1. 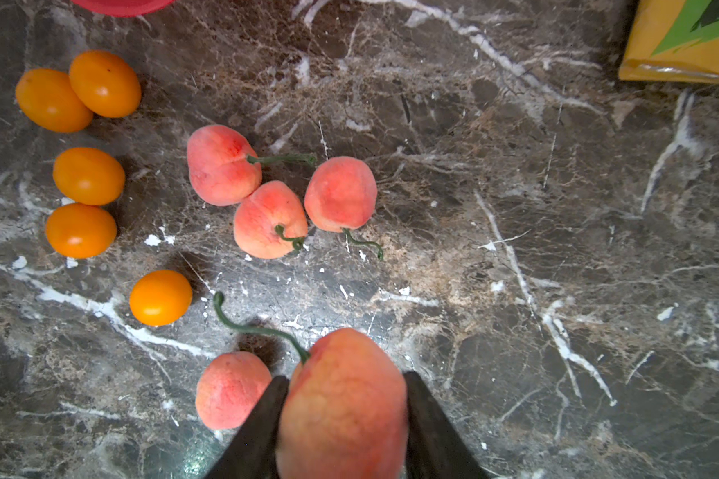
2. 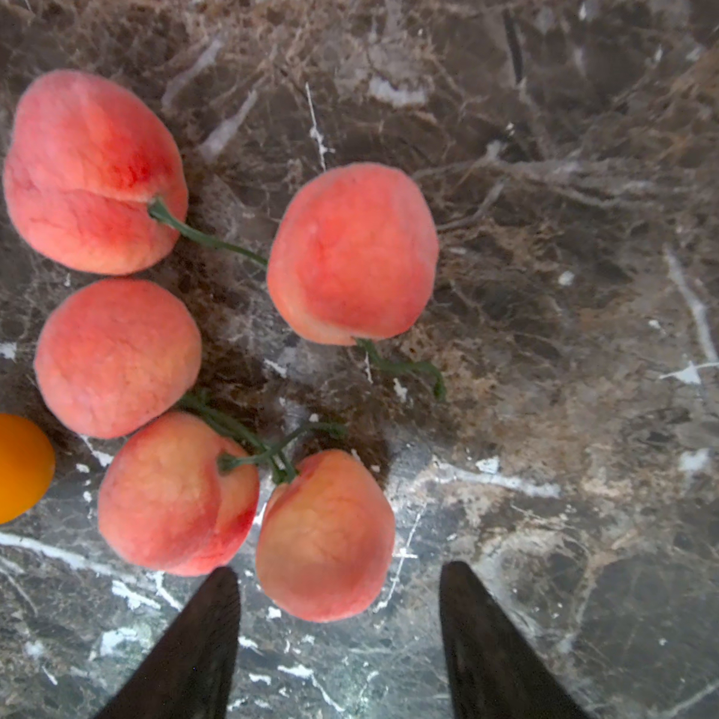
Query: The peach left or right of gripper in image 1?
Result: left
